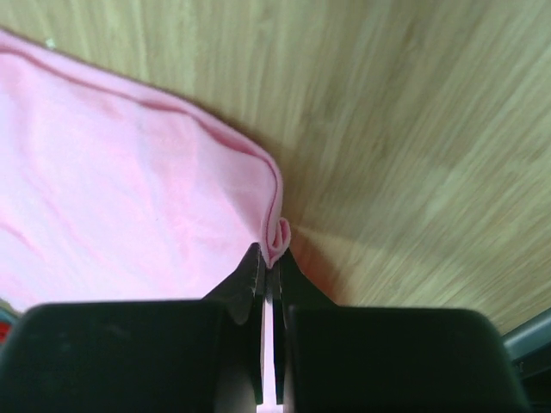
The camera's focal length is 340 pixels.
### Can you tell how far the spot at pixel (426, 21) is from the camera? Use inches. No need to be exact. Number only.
4

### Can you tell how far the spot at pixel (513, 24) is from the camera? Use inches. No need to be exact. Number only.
3

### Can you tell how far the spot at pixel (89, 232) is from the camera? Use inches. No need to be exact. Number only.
10

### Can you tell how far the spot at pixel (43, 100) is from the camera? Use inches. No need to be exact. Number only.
7

